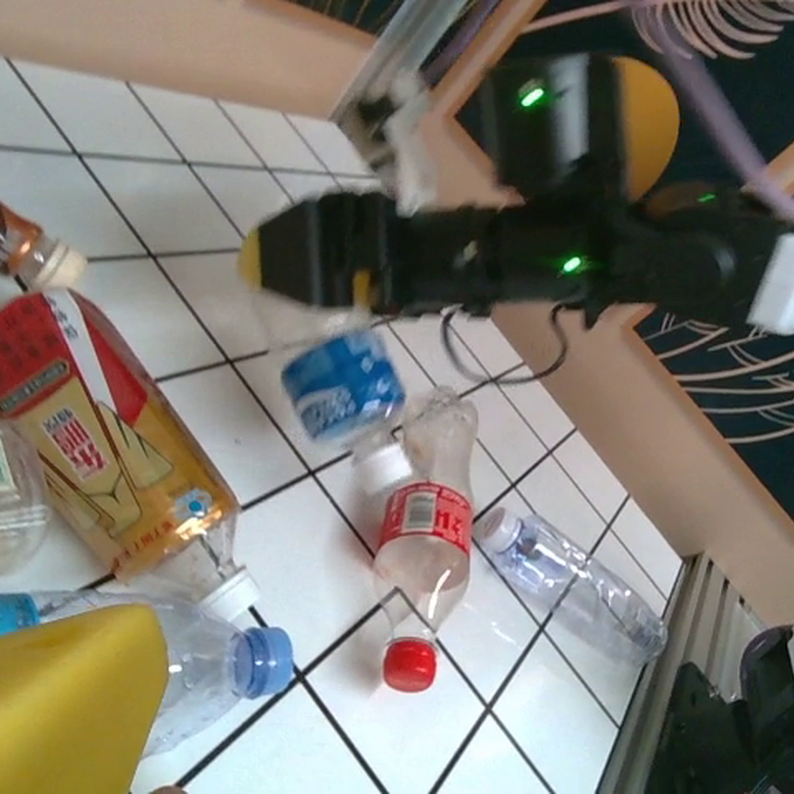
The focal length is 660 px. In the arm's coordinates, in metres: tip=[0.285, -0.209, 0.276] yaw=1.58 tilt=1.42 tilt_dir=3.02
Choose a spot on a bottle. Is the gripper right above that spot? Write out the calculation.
Bottle: at (540, 561)
Spot straight below the gripper: below the picture
Gap right in the picture: about 0.247 m
Gap up in the picture: about 0.271 m
Picture right, in the arm's axes = (cos(yaw), sin(yaw)) = (cos(1.58), sin(1.58)) = (-0.009, 1.000)
Picture up, in the arm's axes = (-sin(yaw), cos(yaw)) = (-1.000, -0.009)
Move = gap right * picture right + gap up * picture up = 0.247 * (-0.009, 1.000) + 0.271 * (-1.000, -0.009) = (-0.273, 0.245) m
Target = tip + move = (0.285, -0.209) + (-0.273, 0.245) = (0.012, 0.036) m
Distance to move = sqrt((-0.273)^2 + 0.245^2) = 0.367 m
Lined up (within 0.02 m)? 0.367 >= 0.02, so no
